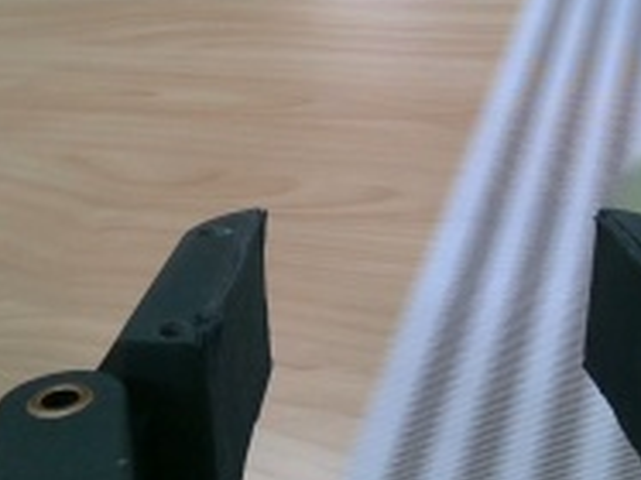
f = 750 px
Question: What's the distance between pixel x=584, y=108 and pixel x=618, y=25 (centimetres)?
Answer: About 7.3 centimetres apart.

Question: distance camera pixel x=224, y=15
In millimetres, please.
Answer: The camera is 485 millimetres from pixel x=224, y=15.

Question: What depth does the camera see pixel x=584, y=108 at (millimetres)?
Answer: Looks like 344 millimetres.

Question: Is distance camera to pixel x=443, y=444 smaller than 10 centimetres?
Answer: nope

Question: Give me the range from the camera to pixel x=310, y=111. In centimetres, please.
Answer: Somewhere near 39.1 centimetres.

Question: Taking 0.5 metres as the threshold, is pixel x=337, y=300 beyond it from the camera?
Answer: nope

